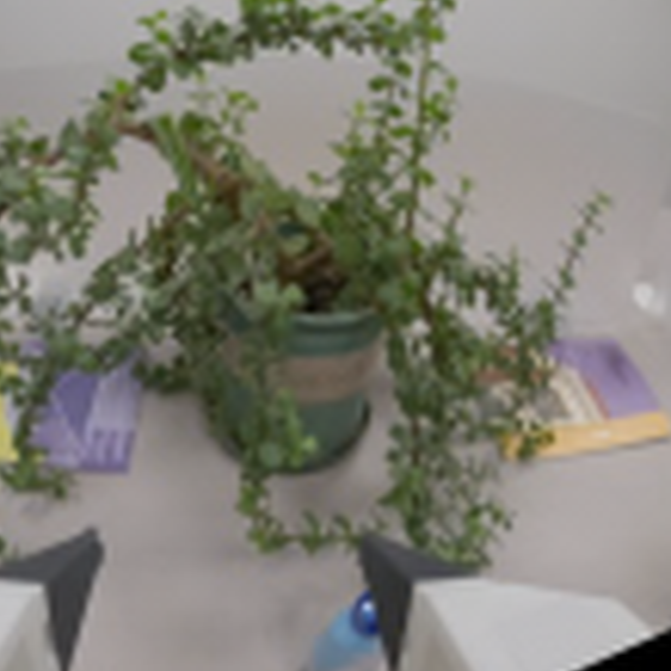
Prompt: Along the viewing direction, how far away is the spot at pixel [218, 360]?
Response: 15.2in

Prompt: What's farther from the viewpoint: the spot at pixel [550, 415] or the spot at pixel [150, 273]?
Response: the spot at pixel [550, 415]

Prompt: How far off is the spot at pixel [218, 360] from the spot at pixel [649, 101]?
Response: 106.4in

Prompt: Compute the norm of the vector from the spot at pixel [581, 132] to the spot at pixel [150, 273].
Response: 18.6in

Prompt: From the viewpoint of this shot, is the spot at pixel [187, 427] under 11in away? (yes/no)
Response: no

Prompt: Checking: how far is the spot at pixel [218, 544] from my camera right now?
Response: 15.2in

Prompt: Is the spot at pixel [581, 132] nearer to the point the photo was taken from than the spot at pixel [649, 101]? (yes/no)
Response: yes

